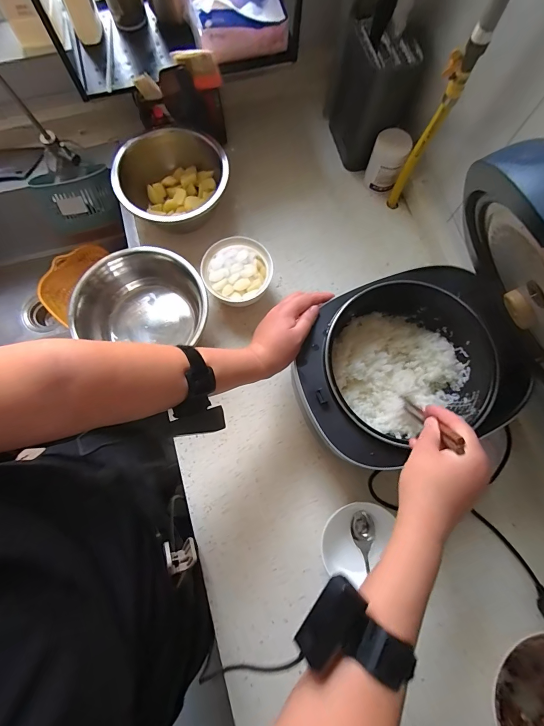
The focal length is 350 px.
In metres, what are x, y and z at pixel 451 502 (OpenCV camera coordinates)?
(0.171, 0.132, 0.329)

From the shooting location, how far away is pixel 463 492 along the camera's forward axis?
330mm

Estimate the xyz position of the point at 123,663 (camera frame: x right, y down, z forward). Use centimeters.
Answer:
(-10.6, 21.4, 24.6)

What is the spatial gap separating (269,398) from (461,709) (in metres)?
0.545

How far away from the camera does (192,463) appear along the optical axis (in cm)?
60.6

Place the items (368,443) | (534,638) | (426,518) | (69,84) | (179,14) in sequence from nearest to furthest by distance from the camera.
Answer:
(426,518) → (368,443) → (534,638) → (179,14) → (69,84)

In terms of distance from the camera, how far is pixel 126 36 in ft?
2.174

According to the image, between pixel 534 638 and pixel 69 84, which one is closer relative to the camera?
pixel 534 638

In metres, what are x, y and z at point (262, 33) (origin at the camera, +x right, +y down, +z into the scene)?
(-0.016, -0.576, 0.606)

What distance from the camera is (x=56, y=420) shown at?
29.2cm

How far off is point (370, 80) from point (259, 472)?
694mm

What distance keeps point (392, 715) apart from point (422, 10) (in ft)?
2.920

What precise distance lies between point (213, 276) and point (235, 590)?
1.755 feet

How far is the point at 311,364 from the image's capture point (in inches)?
19.11

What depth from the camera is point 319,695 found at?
28.7 cm

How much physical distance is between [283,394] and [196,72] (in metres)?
0.587

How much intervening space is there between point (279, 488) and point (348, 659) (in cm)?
31.4

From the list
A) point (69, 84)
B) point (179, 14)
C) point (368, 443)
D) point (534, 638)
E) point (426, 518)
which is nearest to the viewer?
point (426, 518)

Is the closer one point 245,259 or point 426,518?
point 426,518

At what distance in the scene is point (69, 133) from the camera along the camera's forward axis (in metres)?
0.751

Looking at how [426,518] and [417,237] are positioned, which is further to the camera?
[417,237]

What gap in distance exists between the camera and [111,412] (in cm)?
33.2

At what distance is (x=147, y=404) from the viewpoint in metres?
0.359
